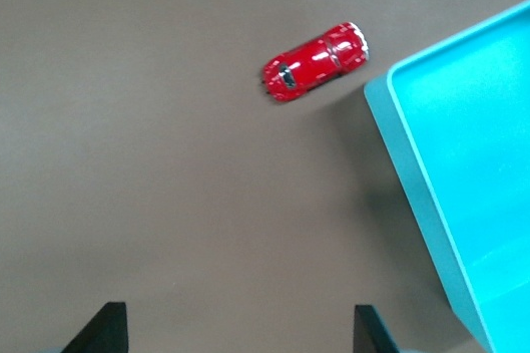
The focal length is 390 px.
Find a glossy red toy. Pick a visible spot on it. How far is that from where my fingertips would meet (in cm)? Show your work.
Where the fingertips would meet: at (244, 313), depth ≈ 16.4 cm
Glossy red toy: at (338, 52), depth ≈ 38.6 cm
Ahead = object depth - fingertip depth = 38.6 - 16.4 = 22.2 cm
Right of the fingertips ≈ 7.9 cm
Down from the fingertips ≈ -17.9 cm
Total distance = √(ahead² + right² + down²) = √(22.2² + 7.9² + (-17.9)²) = 29.6 cm
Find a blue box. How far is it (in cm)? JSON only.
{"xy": [482, 114], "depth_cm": 42.8}
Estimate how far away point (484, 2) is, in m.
0.41
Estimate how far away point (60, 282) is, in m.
0.43
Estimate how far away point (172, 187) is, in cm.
41.9
